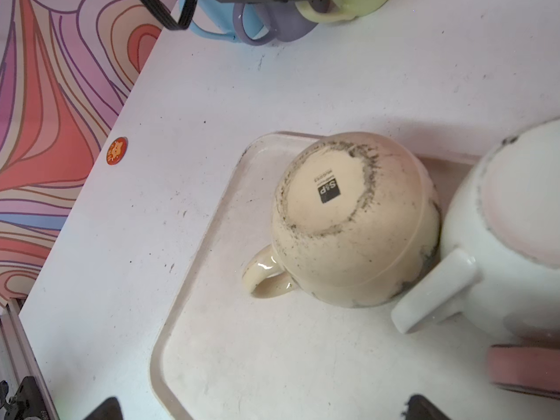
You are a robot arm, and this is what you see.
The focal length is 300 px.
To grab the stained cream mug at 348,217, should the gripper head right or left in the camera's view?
right
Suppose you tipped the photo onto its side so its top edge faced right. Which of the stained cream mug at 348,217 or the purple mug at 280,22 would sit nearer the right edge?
the purple mug
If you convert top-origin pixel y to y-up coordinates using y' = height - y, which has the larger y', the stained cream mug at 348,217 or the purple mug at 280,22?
the purple mug
